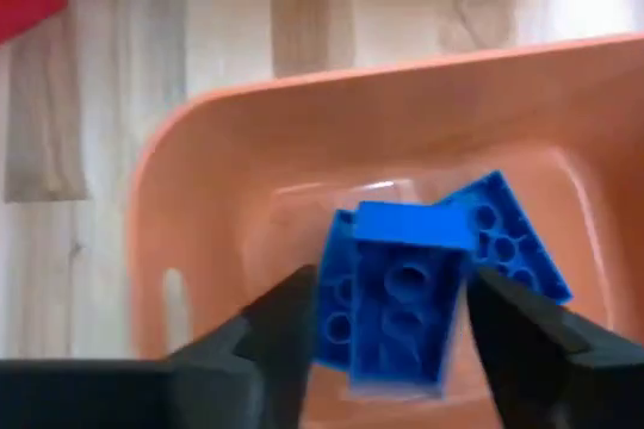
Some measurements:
how far left-right is the blue block at x=400, y=306 relative to the hand
Use m. -> 0.003 metres right.
In the eye-in-hand camera, how far vertically is the blue block at x=400, y=306 from the gripper's approach line (m)? -> 0.006 metres down.
